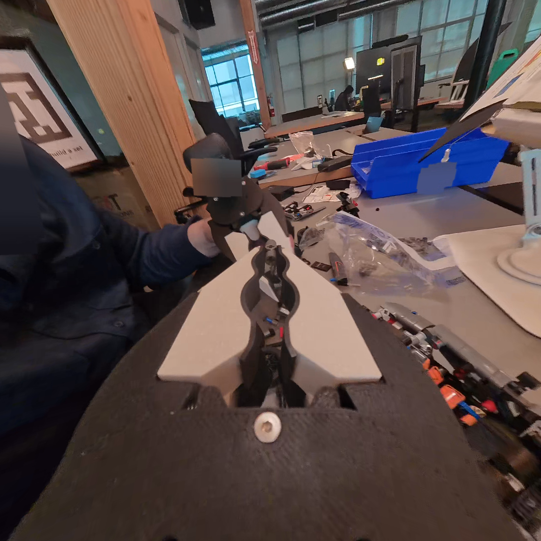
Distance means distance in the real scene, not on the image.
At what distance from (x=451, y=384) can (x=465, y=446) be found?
0.18 metres

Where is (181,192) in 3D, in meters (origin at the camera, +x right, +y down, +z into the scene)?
(-0.289, -0.253, 0.740)

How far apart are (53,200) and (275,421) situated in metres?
0.41

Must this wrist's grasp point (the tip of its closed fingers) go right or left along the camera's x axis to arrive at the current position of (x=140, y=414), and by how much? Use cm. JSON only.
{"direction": "left", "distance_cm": 3.2}

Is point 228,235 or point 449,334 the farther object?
point 228,235

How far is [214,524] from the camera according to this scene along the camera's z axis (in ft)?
0.12

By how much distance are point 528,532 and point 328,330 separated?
0.503 ft

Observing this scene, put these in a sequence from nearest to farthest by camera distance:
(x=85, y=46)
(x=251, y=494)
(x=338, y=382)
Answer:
1. (x=251, y=494)
2. (x=338, y=382)
3. (x=85, y=46)

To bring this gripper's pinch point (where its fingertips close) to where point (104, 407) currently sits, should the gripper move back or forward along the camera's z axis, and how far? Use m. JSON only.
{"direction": "back", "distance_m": 0.096}

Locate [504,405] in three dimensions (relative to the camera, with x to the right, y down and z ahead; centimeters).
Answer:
(16.1, 9.3, 15.6)

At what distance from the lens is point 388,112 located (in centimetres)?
380.9

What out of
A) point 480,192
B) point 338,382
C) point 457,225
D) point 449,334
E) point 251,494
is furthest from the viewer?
point 480,192

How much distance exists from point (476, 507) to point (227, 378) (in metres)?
0.06

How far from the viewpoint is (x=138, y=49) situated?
1.798 feet

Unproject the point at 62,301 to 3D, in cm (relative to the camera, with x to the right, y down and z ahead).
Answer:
(-27.4, 4.0, 29.9)

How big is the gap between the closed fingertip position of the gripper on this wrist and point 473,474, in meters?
0.13

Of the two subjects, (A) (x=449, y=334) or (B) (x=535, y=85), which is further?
(B) (x=535, y=85)

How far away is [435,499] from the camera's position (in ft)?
0.13

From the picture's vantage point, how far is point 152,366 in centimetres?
6.6

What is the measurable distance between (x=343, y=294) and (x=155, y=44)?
0.87 metres

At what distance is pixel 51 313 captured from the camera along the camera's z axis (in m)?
0.28

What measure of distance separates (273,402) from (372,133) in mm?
1472

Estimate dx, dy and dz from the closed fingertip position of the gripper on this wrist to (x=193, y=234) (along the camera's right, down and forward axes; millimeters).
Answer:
(-131, -47, 231)

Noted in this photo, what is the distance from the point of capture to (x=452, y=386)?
0.19 meters

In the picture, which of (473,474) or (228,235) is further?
(228,235)

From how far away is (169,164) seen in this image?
69.1 centimetres

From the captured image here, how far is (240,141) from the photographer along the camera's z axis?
7.318 feet
